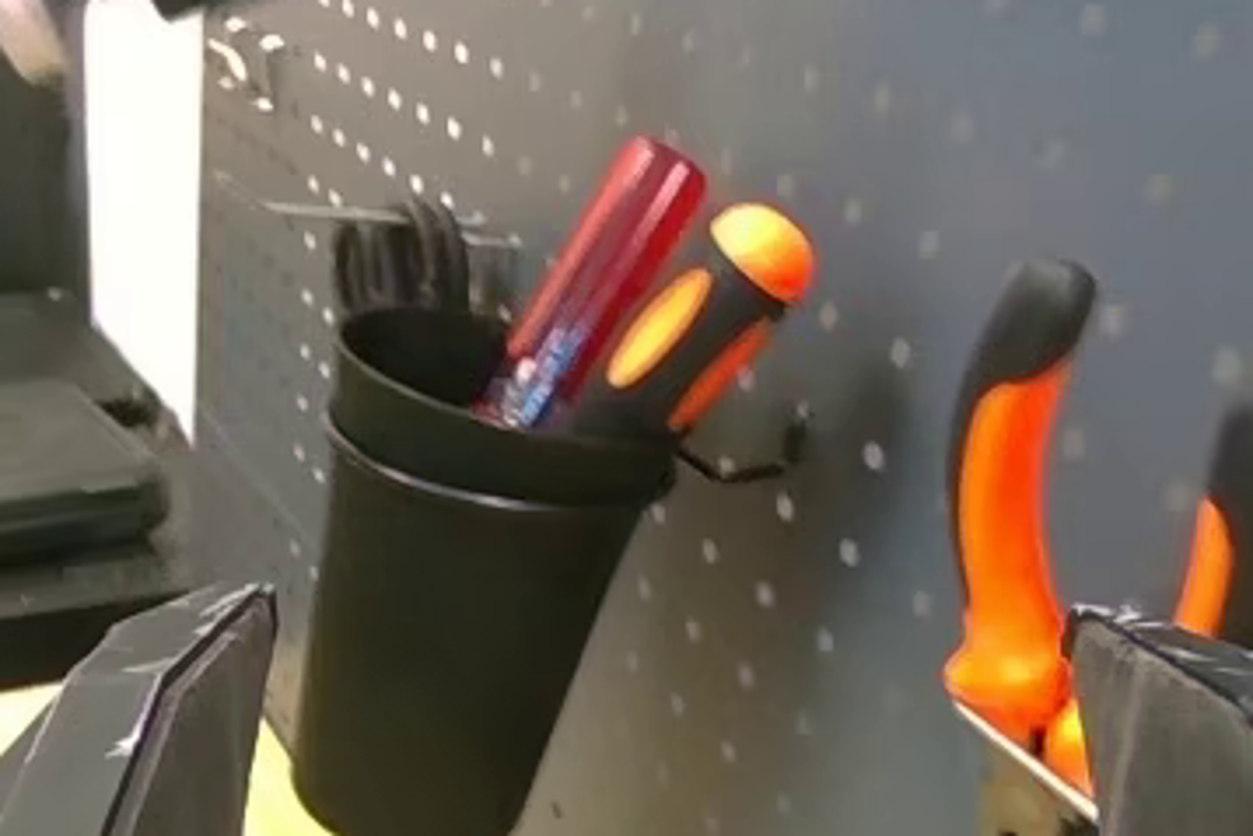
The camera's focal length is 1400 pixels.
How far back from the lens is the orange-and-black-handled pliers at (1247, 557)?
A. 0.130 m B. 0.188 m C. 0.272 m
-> B
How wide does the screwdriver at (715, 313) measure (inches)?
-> 0.9 in
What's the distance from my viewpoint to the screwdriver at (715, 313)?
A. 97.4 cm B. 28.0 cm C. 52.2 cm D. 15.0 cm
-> B
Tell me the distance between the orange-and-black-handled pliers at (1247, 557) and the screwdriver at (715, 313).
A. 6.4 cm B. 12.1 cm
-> B
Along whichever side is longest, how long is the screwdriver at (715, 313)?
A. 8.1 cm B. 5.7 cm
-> B
